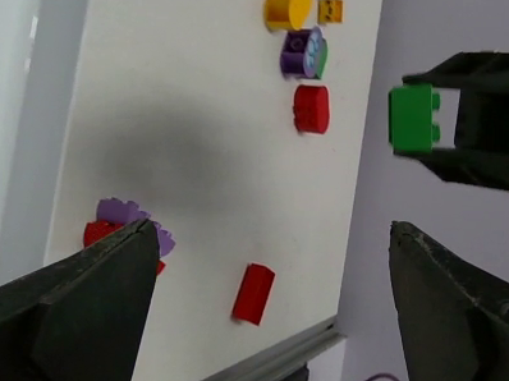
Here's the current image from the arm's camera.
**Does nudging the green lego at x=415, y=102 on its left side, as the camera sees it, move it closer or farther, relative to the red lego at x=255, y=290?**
farther

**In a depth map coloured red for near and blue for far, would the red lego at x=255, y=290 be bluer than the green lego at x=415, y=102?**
yes

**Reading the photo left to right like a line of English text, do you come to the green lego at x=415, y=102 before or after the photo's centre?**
after

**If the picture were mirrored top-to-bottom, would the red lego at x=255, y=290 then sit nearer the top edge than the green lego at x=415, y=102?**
yes

